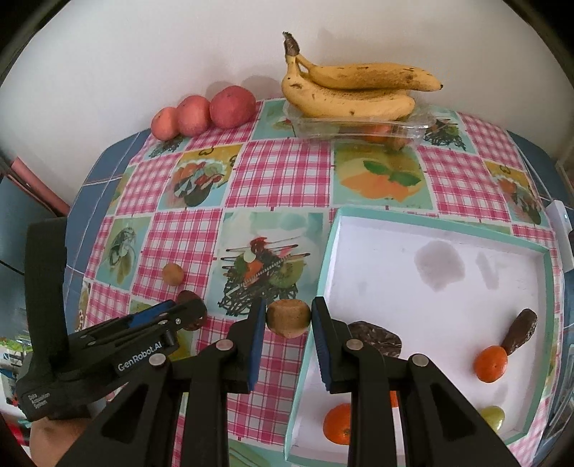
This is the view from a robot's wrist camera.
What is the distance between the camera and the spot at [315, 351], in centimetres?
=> approximately 16.7 cm
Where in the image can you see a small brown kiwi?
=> [289, 319]
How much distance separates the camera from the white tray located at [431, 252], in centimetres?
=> approximately 18.2 cm
